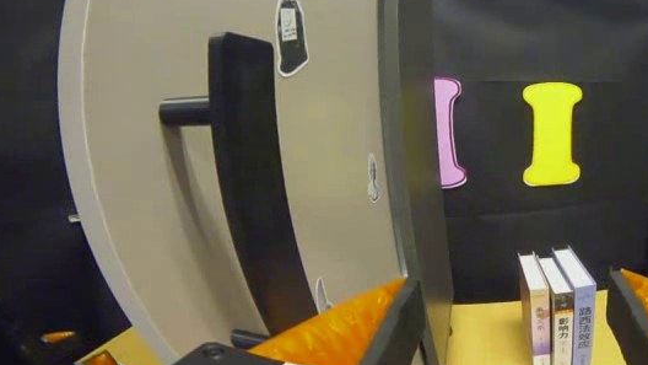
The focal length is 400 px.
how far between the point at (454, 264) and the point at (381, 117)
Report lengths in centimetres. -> That's roughly 81.8 centimetres.
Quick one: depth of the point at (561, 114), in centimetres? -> Approximately 88.4 centimetres.
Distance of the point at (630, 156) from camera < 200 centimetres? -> yes
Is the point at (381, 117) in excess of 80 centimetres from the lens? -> no
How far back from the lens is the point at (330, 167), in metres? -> Close to 0.282 metres.
